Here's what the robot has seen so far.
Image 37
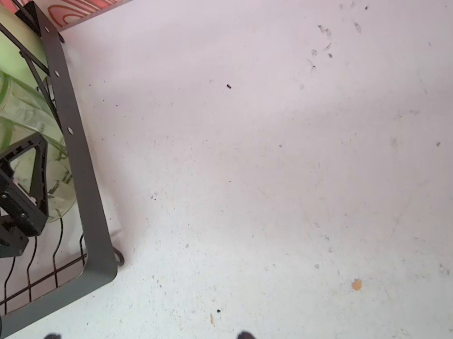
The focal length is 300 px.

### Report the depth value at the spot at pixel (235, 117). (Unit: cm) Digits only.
32.7

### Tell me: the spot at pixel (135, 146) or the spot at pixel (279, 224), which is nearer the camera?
spot at pixel (279, 224)

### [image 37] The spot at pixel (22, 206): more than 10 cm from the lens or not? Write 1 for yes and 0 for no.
1

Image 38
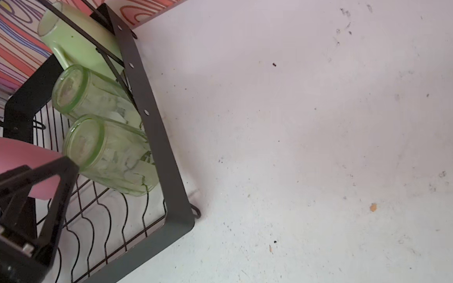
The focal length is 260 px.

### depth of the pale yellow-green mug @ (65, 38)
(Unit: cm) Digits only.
40.6

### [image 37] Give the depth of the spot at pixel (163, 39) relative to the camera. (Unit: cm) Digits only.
39.6

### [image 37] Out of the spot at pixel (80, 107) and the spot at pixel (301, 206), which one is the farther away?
spot at pixel (80, 107)

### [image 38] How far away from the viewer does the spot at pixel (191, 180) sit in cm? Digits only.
35.2

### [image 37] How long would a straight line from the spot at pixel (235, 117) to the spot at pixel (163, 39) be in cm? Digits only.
15.8

